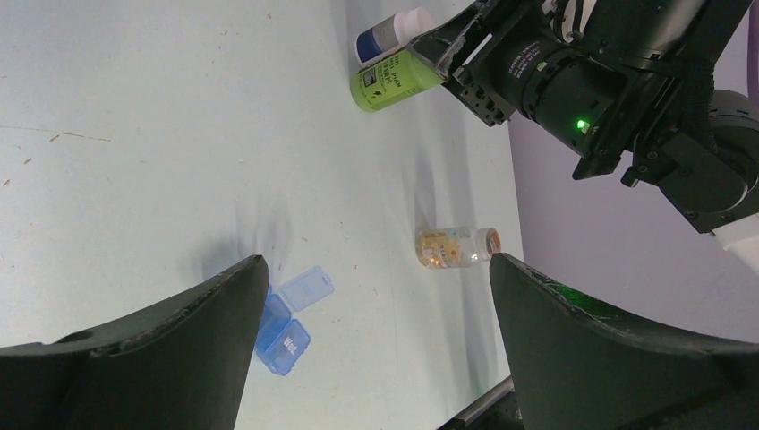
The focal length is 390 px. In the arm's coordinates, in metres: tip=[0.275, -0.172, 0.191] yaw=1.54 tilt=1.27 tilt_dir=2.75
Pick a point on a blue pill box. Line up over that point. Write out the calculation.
Blue pill box: at (290, 322)
Where the gripper would land: (178, 284)
Gap right in the image ≈ 0.083 m
Gap up in the image ≈ -0.027 m
Image right, in the arm's axes = (cos(yaw), sin(yaw)) = (cos(1.54), sin(1.54)) = (0.031, 1.000)
Image up, in the arm's axes = (-sin(yaw), cos(yaw)) = (-1.000, 0.031)
Move = gap right * image right + gap up * image up = 0.083 * (0.031, 1.000) + (-0.027) * (-1.000, 0.031) = (0.030, 0.082) m
Target = tip + move = (0.275, -0.172) + (0.030, 0.082) = (0.305, -0.090) m
Length of the move = sqrt(0.030^2 + 0.082^2) = 0.087 m
Already lined up (within 0.02 m)? 0.087 >= 0.02, so no
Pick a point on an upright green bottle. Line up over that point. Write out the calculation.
Upright green bottle: at (394, 81)
Where the gripper would land: (178, 284)
Gap right in the image ≈ 0.156 m
Gap up in the image ≈ 0.205 m
Image right, in the arm's axes = (cos(yaw), sin(yaw)) = (cos(1.54), sin(1.54)) = (0.031, 1.000)
Image up, in the arm's axes = (-sin(yaw), cos(yaw)) = (-1.000, 0.031)
Move = gap right * image right + gap up * image up = 0.156 * (0.031, 1.000) + 0.205 * (-1.000, 0.031) = (-0.200, 0.162) m
Target = tip + move = (0.275, -0.172) + (-0.200, 0.162) = (0.075, -0.010) m
Length of the move = sqrt((-0.200)^2 + 0.162^2) = 0.257 m
Already lined up (within 0.02 m)? 0.257 >= 0.02, so no
